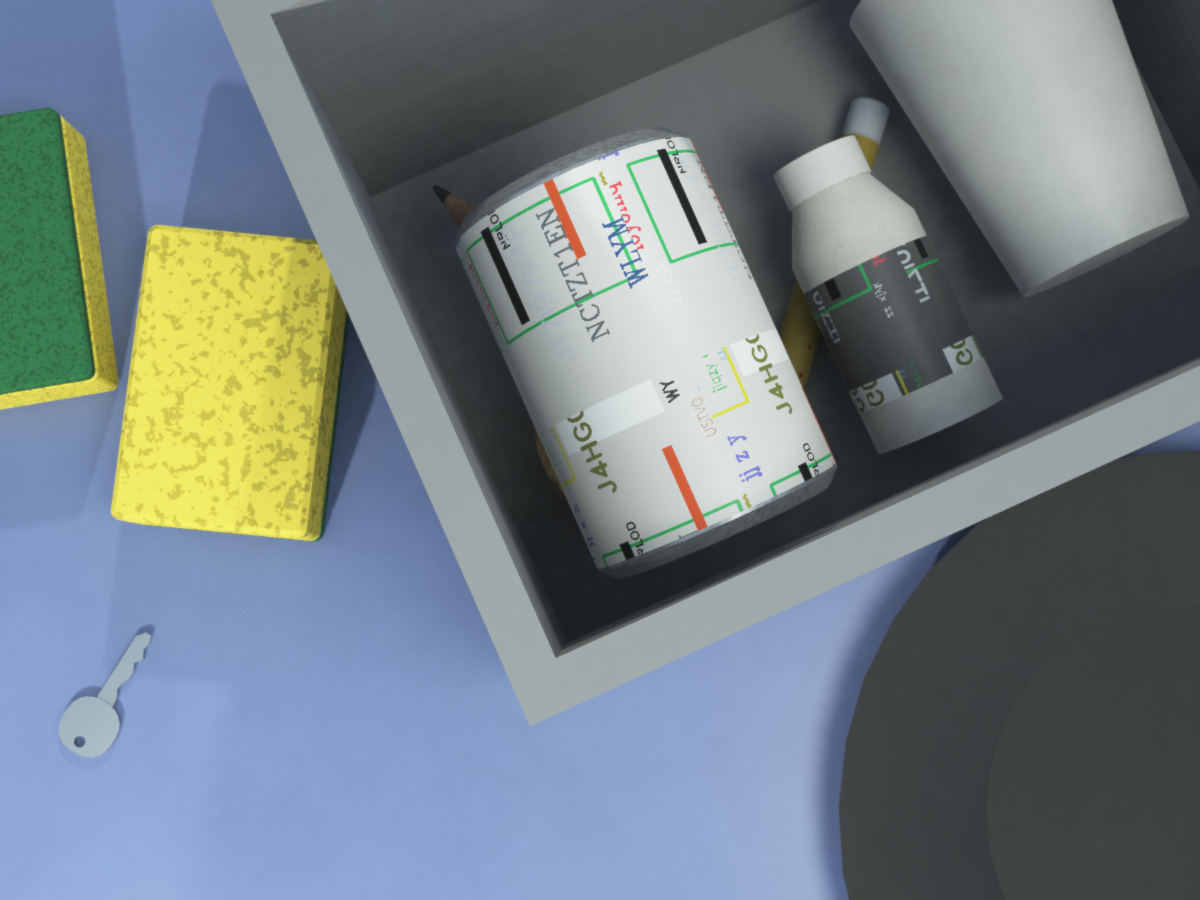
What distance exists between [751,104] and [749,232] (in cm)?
4.8

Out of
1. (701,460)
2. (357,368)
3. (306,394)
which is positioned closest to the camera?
(701,460)

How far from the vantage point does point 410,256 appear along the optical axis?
538 millimetres

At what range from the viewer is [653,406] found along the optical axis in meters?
0.39

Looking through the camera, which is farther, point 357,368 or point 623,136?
point 357,368

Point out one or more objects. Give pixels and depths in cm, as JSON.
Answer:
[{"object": "can", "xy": [643, 350], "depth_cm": 39.1}, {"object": "sponge", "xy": [232, 386], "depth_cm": 50.1}]

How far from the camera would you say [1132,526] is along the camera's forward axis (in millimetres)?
519

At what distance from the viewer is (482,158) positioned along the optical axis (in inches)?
21.35

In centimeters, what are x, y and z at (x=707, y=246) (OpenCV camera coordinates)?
(2.9, -5.5, 40.2)

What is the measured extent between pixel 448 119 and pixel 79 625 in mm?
220

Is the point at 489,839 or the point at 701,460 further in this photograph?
the point at 489,839

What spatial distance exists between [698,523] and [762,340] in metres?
0.05

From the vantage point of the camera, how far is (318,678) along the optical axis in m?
0.53

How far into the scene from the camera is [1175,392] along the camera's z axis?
36.5cm

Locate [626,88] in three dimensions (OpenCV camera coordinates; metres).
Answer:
(0.010, -0.132, 0.545)

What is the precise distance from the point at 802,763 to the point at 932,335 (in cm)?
15.7

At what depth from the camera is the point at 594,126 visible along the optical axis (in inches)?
21.40

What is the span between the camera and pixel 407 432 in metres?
0.36
